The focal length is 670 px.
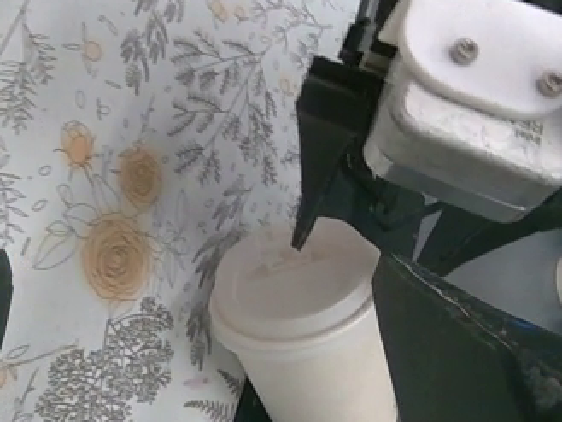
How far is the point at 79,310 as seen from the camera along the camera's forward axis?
0.288 m

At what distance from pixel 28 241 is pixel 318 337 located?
0.131 meters

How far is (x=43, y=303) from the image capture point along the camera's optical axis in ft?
0.897

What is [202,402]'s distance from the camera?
34.1cm

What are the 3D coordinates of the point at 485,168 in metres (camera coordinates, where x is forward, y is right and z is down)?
(0.154, 0.045, -0.010)

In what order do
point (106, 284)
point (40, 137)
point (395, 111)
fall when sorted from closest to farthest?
point (395, 111), point (40, 137), point (106, 284)

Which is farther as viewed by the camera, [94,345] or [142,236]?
[142,236]

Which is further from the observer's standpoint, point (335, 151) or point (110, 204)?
point (110, 204)

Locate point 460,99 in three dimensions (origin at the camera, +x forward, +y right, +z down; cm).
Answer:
(14.9, 3.8, -2.4)

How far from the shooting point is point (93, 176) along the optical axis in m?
0.300

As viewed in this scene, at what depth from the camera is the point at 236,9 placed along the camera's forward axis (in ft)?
1.294

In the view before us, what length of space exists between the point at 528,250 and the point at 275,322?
0.514 m

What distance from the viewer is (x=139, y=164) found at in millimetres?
323

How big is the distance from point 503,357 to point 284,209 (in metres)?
0.321

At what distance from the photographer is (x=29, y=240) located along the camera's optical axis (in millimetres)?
271

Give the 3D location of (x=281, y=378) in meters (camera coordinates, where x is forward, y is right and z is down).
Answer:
(0.318, -0.001, 0.078)

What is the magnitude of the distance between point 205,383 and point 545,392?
27.9cm

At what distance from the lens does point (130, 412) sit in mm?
305

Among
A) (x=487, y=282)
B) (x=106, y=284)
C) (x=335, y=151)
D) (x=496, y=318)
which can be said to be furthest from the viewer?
(x=487, y=282)

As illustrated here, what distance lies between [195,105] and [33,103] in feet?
0.333

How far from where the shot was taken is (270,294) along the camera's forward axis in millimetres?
320

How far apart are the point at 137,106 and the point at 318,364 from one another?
150 mm

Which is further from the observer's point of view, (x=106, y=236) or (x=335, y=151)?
(x=106, y=236)
